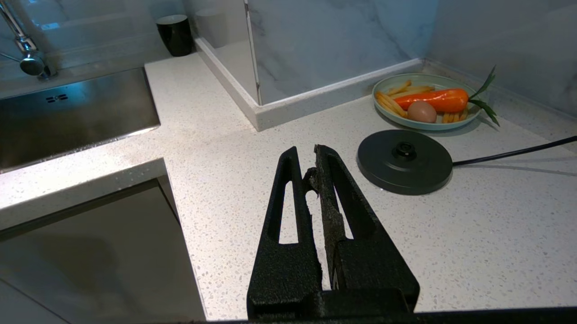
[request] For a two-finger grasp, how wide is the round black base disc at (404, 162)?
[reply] 13.4 centimeters
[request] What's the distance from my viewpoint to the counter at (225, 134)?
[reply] 53.7 centimeters
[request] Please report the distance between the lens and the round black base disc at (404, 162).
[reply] 42.0 centimeters
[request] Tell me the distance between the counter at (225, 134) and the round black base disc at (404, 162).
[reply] 31.3 centimeters
